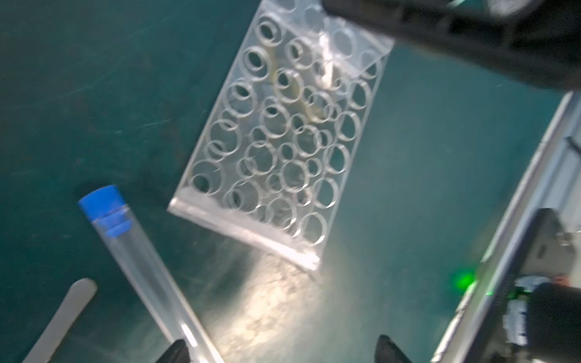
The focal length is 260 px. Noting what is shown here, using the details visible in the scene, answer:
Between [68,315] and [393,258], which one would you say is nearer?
[68,315]

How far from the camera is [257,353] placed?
14.8 centimetres

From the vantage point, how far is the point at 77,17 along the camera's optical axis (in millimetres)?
124

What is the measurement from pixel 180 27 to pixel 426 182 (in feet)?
0.660

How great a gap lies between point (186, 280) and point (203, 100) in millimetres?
92

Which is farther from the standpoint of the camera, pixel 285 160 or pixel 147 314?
pixel 285 160

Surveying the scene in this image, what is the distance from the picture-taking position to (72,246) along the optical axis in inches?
4.56

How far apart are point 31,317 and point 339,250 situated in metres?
0.164

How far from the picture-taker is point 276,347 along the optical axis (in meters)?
0.153

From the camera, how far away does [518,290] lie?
0.236 m

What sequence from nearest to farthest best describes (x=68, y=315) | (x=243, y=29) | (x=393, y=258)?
(x=68, y=315), (x=243, y=29), (x=393, y=258)

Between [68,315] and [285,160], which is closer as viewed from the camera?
[68,315]

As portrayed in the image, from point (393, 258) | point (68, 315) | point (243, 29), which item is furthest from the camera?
point (393, 258)

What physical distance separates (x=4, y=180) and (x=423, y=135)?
25.8 cm

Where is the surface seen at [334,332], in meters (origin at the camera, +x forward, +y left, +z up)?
(0.170, -0.029, -0.094)

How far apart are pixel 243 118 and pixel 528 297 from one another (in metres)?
0.277

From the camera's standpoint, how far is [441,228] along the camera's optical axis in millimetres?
218

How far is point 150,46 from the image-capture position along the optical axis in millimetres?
136

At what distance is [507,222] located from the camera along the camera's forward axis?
25.5cm

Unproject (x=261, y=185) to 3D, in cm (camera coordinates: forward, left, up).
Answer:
(15.7, 1.8, -0.3)

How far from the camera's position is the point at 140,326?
12.5 centimetres

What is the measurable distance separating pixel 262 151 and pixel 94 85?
0.089 meters

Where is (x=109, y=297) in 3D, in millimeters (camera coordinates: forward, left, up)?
(120, 88, -53)
